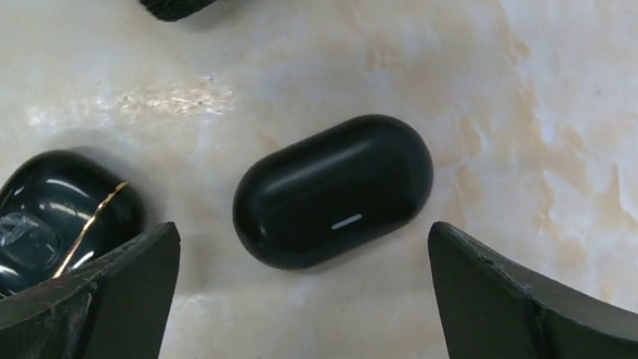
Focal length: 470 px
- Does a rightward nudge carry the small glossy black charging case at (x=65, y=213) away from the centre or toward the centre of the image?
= toward the centre
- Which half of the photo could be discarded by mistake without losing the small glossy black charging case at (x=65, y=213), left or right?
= right
